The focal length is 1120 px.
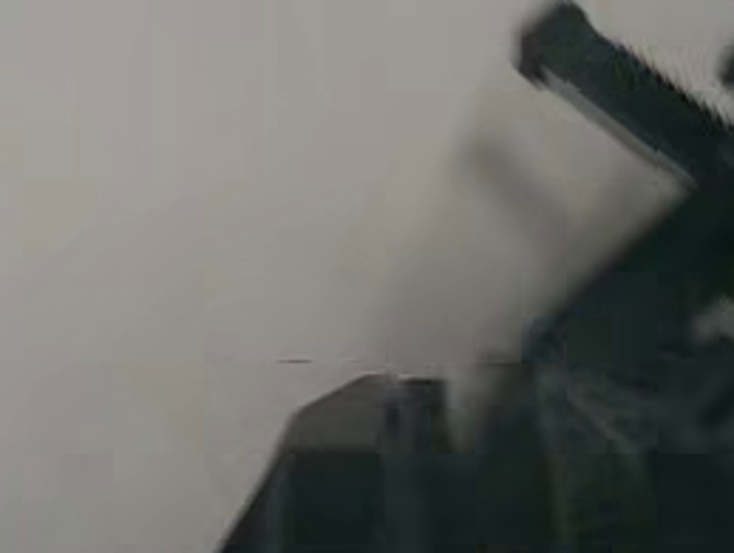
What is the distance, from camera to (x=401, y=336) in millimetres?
178

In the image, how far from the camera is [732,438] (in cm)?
13.3

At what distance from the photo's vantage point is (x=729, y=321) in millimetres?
143

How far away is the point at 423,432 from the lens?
8.2 centimetres

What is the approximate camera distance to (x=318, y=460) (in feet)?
0.249

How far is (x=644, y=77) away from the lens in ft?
0.572

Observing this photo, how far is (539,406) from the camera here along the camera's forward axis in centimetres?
8.6

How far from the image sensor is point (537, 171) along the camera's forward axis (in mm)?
212

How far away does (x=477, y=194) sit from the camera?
0.206 m
